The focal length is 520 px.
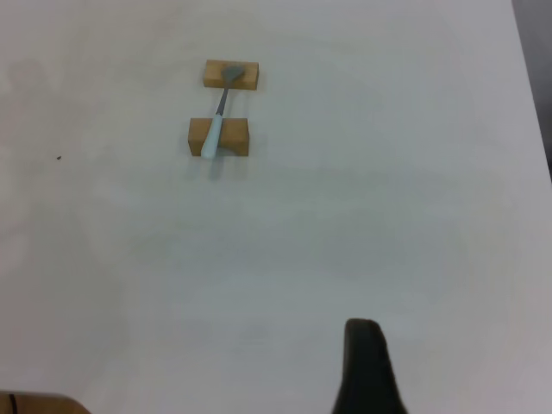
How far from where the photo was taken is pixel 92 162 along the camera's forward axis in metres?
0.550

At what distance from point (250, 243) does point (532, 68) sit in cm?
64.0

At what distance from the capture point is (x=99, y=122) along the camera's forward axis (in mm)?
575

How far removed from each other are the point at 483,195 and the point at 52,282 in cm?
42.6

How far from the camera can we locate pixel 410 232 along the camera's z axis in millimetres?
513

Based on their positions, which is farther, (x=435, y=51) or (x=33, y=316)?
(x=435, y=51)

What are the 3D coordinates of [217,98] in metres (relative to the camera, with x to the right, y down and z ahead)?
(-0.060, -0.128, 0.592)

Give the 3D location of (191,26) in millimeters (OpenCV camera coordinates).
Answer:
(-97, -227, 645)

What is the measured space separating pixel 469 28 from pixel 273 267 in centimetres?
39.4

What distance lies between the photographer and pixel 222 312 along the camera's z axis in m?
0.474

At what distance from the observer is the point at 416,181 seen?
0.540 meters

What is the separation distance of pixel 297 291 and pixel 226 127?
0.601 feet

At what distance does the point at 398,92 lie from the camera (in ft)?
1.957

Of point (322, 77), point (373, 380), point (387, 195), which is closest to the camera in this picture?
point (373, 380)

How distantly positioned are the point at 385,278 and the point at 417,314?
0.138 ft

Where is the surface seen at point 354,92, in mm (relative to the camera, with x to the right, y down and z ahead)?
(94, -136, 596)

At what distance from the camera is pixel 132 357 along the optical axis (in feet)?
1.492

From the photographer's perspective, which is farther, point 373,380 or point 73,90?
point 73,90

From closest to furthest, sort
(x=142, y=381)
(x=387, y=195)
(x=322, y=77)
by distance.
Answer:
1. (x=142, y=381)
2. (x=387, y=195)
3. (x=322, y=77)

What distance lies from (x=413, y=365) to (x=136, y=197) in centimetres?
30.7

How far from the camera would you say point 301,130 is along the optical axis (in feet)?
1.873

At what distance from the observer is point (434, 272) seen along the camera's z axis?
49.3cm
